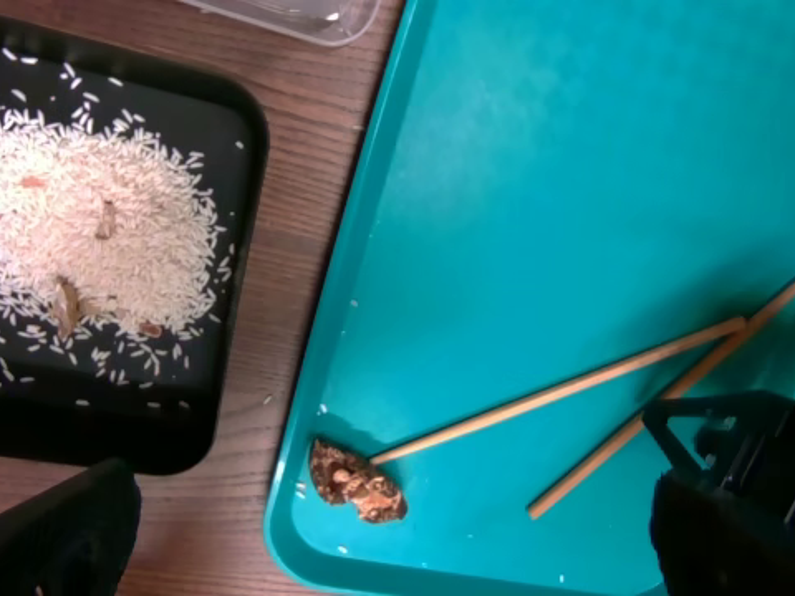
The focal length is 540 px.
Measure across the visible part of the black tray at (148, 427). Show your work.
True size ≈ 19.4 cm
Opposite edges: (20, 456), (71, 37)
Size in pixels = sqrt((71 - 20)^2 + (456 - 37)^2) = 422 px
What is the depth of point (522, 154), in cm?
28.3
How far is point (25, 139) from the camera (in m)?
0.243
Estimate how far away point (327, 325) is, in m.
0.284
